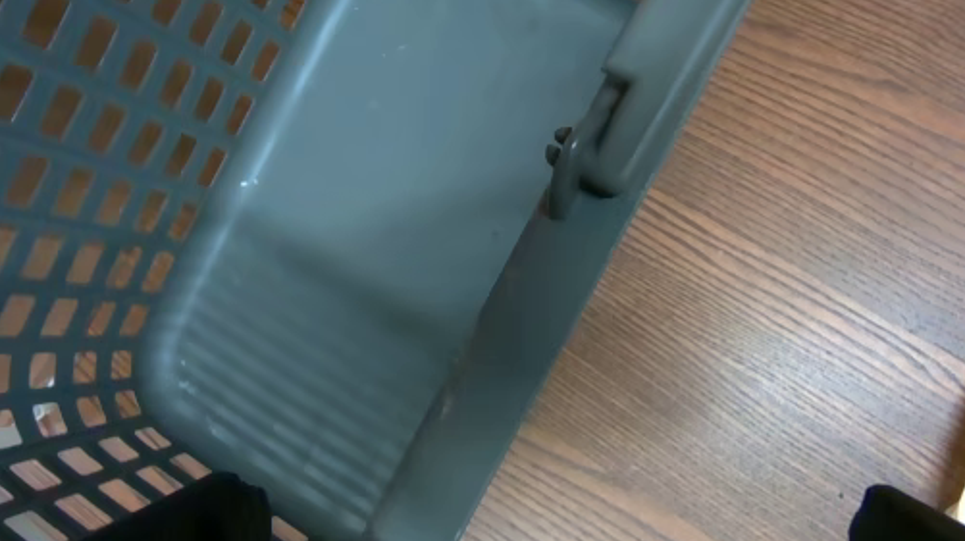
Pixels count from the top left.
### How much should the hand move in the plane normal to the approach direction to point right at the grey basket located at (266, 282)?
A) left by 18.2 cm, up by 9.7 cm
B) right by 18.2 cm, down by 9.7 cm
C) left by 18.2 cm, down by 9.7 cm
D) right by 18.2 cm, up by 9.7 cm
C

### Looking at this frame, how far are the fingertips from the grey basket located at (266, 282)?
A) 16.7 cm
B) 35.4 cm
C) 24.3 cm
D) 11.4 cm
B

